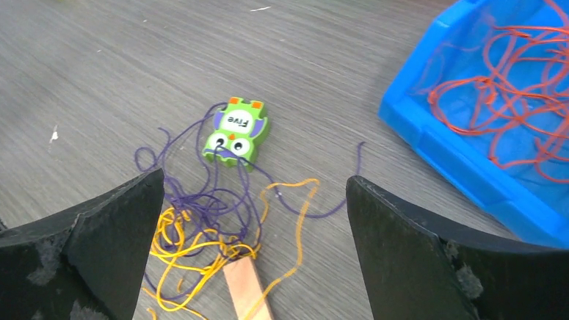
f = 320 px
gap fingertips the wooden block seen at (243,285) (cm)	14.0
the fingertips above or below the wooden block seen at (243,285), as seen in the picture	above
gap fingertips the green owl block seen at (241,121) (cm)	16.8
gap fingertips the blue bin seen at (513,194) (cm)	17.9
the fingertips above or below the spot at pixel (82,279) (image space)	above
